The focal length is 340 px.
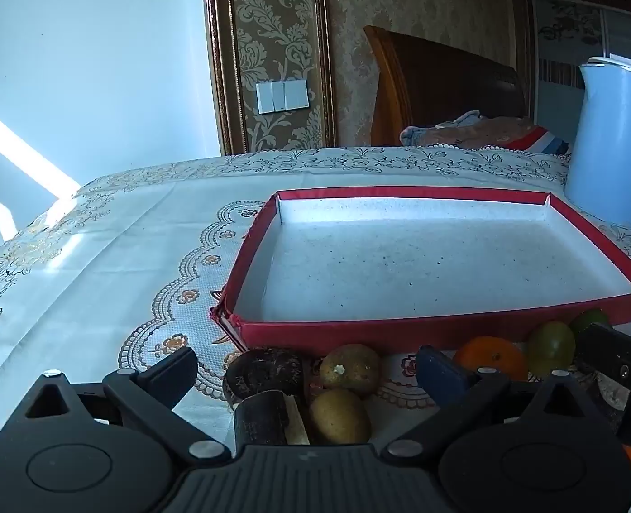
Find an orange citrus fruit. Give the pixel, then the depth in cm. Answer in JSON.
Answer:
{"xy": [492, 359], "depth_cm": 14.1}

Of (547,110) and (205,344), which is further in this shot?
(547,110)

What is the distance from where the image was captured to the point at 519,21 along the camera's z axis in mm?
1910

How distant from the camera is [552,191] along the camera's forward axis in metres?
0.424

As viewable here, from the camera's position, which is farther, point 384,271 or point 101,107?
point 101,107

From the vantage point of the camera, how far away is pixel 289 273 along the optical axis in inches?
10.40

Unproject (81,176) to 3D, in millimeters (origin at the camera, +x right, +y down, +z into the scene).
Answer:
(-583, -207, 689)

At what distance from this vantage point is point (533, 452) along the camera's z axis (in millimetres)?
49

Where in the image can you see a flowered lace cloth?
(107,256)

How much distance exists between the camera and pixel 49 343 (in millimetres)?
199

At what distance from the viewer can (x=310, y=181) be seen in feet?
1.495

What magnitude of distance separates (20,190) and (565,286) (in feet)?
3.306

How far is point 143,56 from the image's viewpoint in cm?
65.7

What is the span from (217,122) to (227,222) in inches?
22.01

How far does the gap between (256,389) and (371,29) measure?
1288mm

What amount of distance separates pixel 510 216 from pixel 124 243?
42.7cm

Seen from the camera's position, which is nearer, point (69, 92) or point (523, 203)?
point (523, 203)

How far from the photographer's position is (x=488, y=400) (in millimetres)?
71

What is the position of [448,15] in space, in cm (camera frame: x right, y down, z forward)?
(70.7, -127.1, 135.5)
